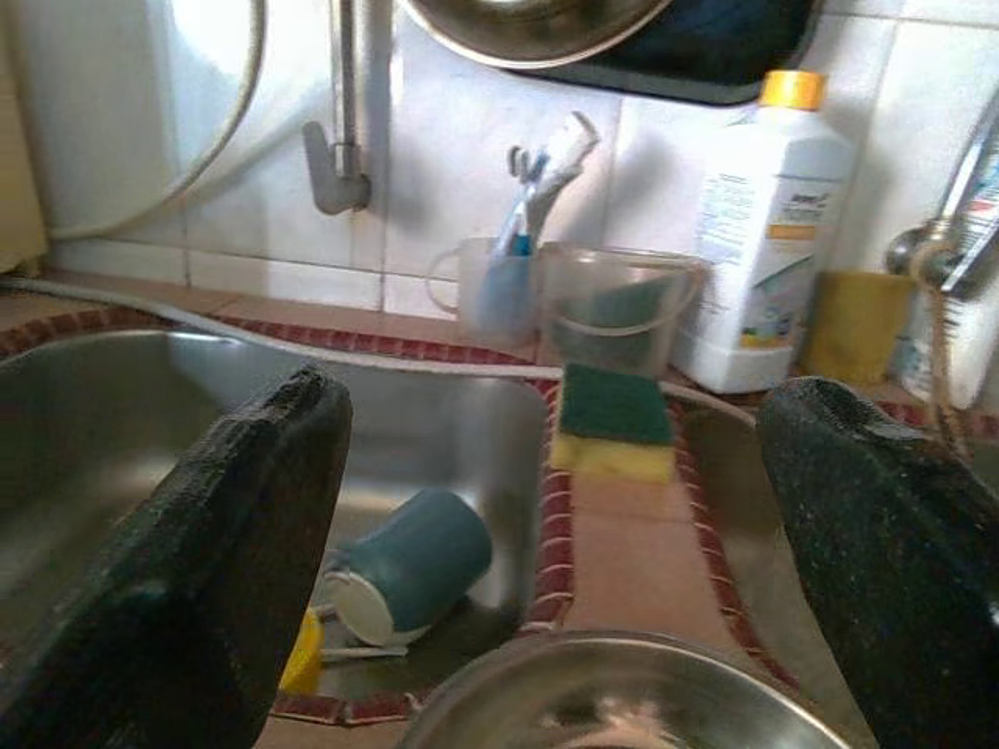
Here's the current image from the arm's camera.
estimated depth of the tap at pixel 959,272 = 445 millimeters
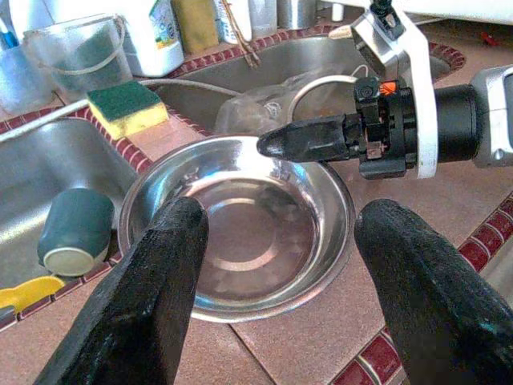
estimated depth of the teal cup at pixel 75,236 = 386 millimeters
